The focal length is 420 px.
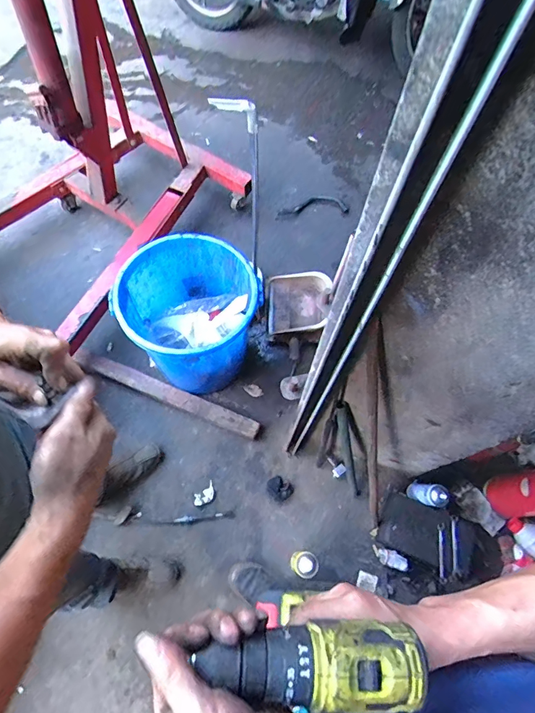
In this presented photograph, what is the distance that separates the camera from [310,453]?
4.845 feet

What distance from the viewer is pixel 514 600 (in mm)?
370

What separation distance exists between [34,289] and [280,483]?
1276 mm

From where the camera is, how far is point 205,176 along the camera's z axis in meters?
1.779

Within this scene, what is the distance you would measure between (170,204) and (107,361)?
26.12 inches

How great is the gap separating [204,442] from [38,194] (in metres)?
1.256

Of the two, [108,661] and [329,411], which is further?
[108,661]

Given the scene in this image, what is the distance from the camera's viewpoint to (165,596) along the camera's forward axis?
1285 millimetres

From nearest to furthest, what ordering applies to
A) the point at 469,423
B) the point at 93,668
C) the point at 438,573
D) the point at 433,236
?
the point at 433,236, the point at 469,423, the point at 93,668, the point at 438,573

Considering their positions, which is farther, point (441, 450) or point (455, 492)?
point (455, 492)

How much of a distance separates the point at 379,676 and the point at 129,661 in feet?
4.118

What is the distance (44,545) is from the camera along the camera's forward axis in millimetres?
320

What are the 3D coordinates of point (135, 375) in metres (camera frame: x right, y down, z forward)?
(-0.485, 0.072, 1.535)

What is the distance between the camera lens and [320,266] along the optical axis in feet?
6.300

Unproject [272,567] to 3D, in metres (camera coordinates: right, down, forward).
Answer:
(0.015, 0.675, 1.332)

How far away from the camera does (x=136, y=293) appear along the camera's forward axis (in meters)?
1.324

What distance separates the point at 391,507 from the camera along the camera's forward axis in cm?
140.2

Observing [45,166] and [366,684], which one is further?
[45,166]

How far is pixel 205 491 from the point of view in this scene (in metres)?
1.413

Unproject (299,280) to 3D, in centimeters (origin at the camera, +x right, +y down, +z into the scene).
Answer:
(13.1, -31.5, 171.3)

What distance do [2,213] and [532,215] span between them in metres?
1.988

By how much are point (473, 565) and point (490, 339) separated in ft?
3.574

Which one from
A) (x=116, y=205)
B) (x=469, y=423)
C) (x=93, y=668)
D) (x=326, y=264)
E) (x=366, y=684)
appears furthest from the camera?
(x=326, y=264)
